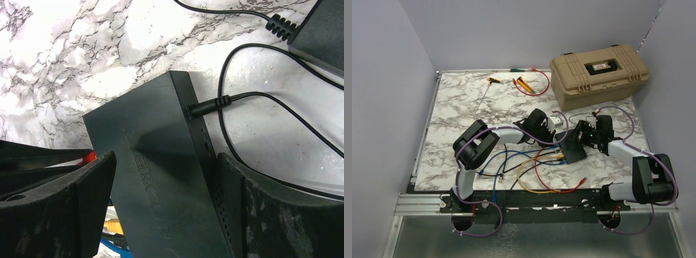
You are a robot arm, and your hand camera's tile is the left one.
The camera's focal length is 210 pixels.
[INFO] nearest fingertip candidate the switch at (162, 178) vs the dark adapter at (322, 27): the switch
